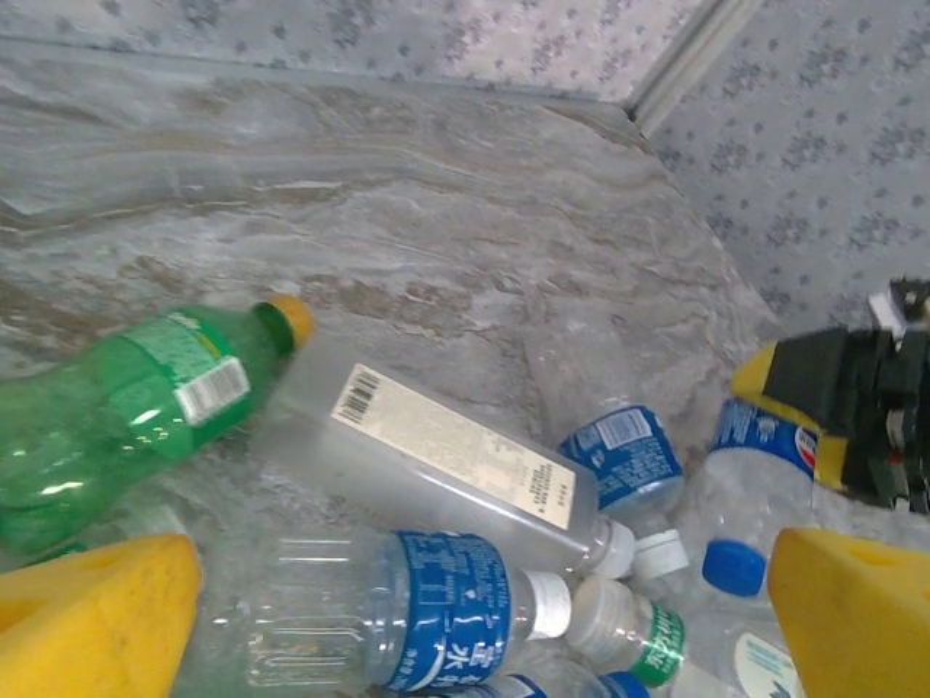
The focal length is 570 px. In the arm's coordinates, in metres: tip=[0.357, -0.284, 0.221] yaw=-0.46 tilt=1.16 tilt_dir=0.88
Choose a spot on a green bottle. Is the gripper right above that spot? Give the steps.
Green bottle: pixel (92, 425)
Going straight down, the gripper lands at: (286, 680)
Error right in the picture ≈ -0.088 m
Error up in the picture ≈ 0.075 m
Picture right, in the arm's axes = (cos(yaw), sin(yaw)) = (cos(-0.46), sin(-0.46)) = (0.896, -0.444)
Picture up, in the arm's axes = (-sin(yaw), cos(yaw)) = (0.444, 0.896)
Move = error right × picture right + error up × picture up = -0.088 × (0.896, -0.444) + 0.075 × (0.444, 0.896) = (-0.046, 0.106) m
New position = tip + move = (0.357, -0.284) + (-0.046, 0.106) = (0.311, -0.178) m
Length of the move = √((-0.046)² + 0.106²) = 0.116 m
Lined up (within 0.02 m)? 0.116 ≥ 0.02, so no
